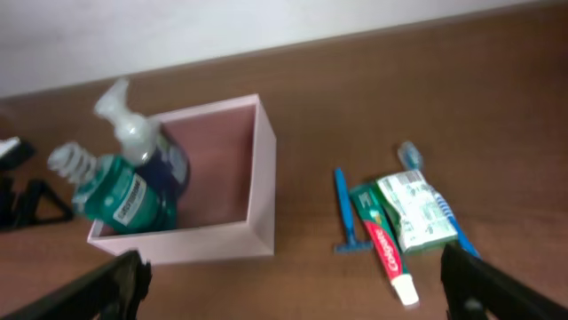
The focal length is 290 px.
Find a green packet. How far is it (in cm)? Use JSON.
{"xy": [424, 230], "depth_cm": 29.2}
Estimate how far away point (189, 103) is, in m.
0.59
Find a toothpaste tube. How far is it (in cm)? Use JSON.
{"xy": [364, 196], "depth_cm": 35.4}
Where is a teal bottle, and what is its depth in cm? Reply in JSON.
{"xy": [115, 198], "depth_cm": 32.2}
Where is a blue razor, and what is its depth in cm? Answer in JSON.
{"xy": [353, 245], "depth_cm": 32.3}
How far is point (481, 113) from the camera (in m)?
0.40
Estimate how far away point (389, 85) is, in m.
0.48
